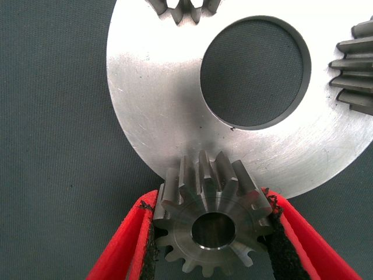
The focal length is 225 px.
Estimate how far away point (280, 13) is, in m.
0.094
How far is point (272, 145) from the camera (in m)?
0.113
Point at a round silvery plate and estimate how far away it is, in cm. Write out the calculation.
Location: (152, 87)
Endpoints: (111, 99), (335, 99)
Size in pixels = 335 − 111 = 224 px
True size ≈ 10.6 cm
Depth = focal length × true size ÷ size in pixels = 225 × 10.6 ÷ 224 = 10.6 cm
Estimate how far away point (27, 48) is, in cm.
10.6
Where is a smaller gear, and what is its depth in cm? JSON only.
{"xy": [212, 224], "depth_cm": 8.0}
